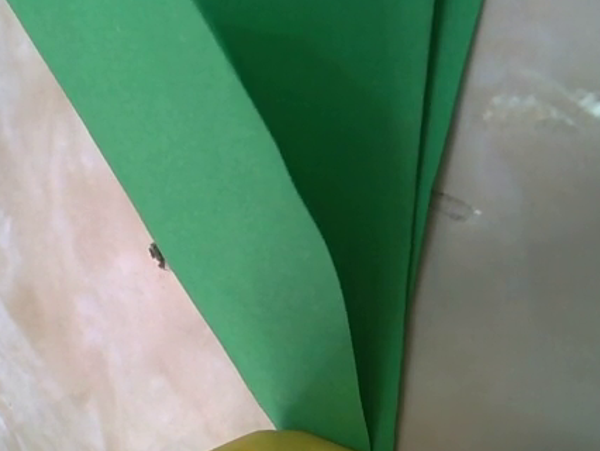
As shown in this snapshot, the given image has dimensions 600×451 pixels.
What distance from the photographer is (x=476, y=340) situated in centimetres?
6.6

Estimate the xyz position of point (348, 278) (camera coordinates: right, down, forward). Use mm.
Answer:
(6, 7, 73)

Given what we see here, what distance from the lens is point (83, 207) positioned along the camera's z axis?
0.123 m

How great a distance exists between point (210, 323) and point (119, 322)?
0.036 meters

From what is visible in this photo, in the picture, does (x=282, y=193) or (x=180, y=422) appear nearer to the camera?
(x=282, y=193)

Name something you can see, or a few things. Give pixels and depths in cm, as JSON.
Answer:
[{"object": "paper", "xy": [309, 75], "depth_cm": 7.1}]

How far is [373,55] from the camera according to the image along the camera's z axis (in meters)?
0.064

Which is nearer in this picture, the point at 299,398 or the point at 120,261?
the point at 299,398

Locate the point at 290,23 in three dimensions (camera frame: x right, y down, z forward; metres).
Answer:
(-0.001, -0.026, 0.072)

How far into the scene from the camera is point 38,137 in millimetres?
130

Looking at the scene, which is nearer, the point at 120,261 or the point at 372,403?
the point at 372,403

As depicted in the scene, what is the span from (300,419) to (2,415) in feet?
0.513

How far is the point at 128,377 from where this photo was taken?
0.404 feet

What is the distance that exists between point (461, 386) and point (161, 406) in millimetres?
72

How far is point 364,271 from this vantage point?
0.235 feet

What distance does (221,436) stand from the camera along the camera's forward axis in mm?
103

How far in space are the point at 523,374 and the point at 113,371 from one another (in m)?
0.097

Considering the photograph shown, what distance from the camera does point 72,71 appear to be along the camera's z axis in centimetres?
11.0
